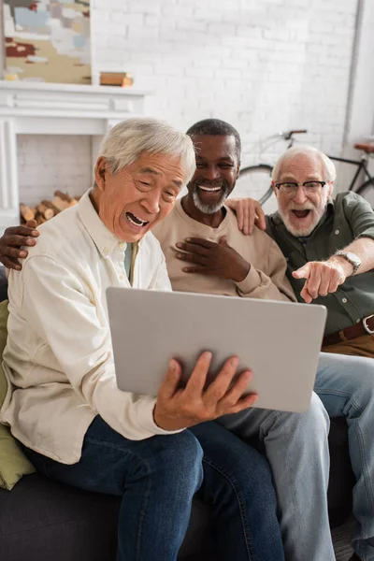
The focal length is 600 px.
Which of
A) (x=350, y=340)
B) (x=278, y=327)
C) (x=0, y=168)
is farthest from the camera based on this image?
(x=0, y=168)

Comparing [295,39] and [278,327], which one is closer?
[278,327]

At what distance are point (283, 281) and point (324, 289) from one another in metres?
0.46

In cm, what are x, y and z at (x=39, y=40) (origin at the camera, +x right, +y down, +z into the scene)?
(-104, -170, 425)

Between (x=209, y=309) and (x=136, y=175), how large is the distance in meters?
0.52

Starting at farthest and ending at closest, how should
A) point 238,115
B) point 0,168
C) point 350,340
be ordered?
1. point 238,115
2. point 0,168
3. point 350,340

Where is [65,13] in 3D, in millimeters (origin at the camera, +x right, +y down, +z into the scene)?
(-864, -1905, 4289)

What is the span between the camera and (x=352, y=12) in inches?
219

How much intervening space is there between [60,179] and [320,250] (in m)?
3.01

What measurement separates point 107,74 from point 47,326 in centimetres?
355

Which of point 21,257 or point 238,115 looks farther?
point 238,115

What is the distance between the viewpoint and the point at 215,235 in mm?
2125

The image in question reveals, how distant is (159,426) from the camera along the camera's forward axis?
3.90 ft

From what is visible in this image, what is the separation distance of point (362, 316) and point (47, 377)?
111 cm

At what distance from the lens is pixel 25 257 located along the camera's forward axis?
4.45 ft

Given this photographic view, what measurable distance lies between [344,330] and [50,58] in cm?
325

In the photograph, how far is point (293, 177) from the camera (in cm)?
217

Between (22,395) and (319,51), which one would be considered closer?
(22,395)

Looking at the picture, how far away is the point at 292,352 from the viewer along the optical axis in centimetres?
107

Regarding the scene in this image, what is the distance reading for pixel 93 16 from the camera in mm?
4512

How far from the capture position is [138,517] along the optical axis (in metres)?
1.23

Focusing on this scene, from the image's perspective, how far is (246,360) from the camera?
1080mm

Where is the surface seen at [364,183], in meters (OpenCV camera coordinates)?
(1.69, -0.92, 5.74)
